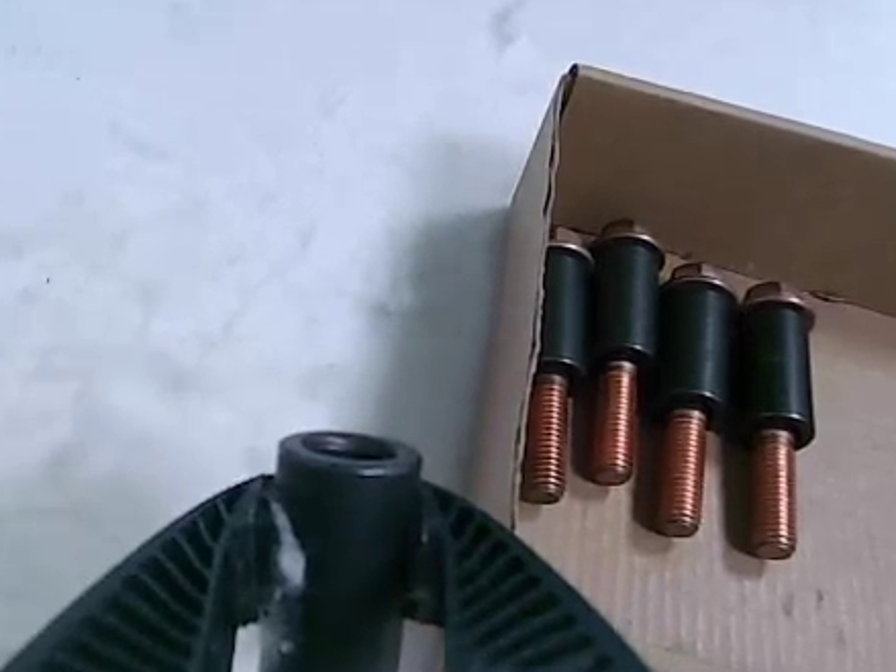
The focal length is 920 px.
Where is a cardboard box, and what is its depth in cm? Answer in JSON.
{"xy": [772, 158], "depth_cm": 23.5}
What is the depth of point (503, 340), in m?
0.22
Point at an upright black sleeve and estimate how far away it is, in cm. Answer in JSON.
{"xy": [333, 628], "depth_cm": 12.3}
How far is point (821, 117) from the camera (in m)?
0.32
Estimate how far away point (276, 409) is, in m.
0.22
